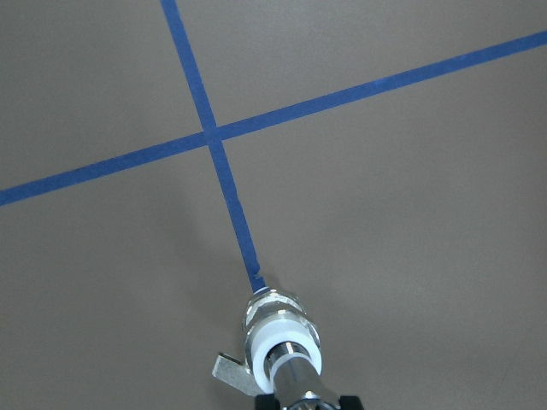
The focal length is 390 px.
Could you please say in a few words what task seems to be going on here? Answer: Possibly lining up with a blue line
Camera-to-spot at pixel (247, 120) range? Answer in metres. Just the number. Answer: 0.279
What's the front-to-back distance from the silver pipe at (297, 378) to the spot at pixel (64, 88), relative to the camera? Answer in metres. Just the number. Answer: 0.098
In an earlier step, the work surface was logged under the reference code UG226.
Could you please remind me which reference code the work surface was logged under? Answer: UG226
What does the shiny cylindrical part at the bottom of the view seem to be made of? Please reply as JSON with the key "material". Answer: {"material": "metal"}
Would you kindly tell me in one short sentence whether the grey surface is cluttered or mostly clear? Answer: The grey surface is mostly clear.
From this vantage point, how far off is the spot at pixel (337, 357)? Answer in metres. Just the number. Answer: 0.286
